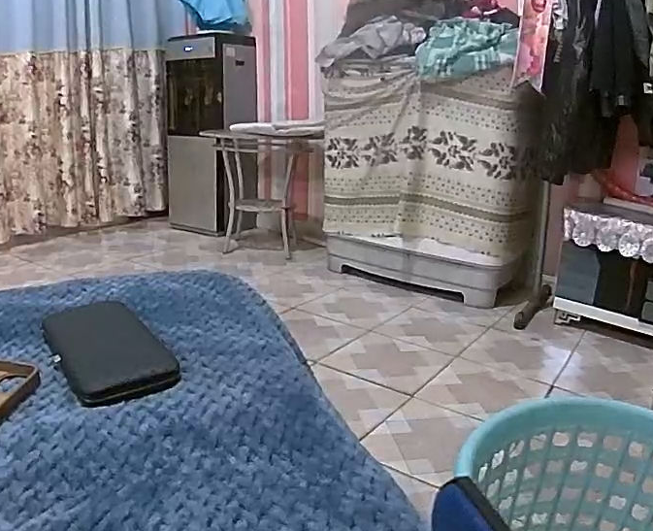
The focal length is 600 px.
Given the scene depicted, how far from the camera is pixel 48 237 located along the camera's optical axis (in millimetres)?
2719

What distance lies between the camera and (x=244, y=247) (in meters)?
2.73

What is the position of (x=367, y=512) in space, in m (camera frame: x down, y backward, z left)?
(0.133, -0.309, -0.027)

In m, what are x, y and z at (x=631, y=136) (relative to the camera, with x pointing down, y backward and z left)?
(-0.494, -2.041, -1.187)

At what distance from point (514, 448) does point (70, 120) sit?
2.79 metres

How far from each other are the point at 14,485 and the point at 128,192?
115.18 inches

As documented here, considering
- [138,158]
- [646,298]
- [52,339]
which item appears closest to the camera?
[52,339]

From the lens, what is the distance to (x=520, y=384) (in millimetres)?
1558

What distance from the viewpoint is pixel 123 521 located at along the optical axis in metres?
0.28

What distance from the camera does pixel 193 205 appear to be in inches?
118.15

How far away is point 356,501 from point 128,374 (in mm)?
196

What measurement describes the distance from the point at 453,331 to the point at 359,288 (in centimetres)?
47.4

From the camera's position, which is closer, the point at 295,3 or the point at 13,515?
the point at 13,515

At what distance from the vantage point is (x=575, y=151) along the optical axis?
1.79m

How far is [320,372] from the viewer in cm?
157.1

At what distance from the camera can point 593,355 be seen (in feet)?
5.82

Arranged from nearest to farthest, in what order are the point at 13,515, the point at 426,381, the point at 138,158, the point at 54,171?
1. the point at 13,515
2. the point at 426,381
3. the point at 54,171
4. the point at 138,158

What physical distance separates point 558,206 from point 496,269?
0.35 meters

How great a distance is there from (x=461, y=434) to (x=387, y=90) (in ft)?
4.22

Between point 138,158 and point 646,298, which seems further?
point 138,158

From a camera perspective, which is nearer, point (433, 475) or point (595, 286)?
point (433, 475)

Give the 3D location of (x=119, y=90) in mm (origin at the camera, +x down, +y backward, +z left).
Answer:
(-916, -2853, 1025)

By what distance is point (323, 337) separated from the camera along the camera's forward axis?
179.9cm
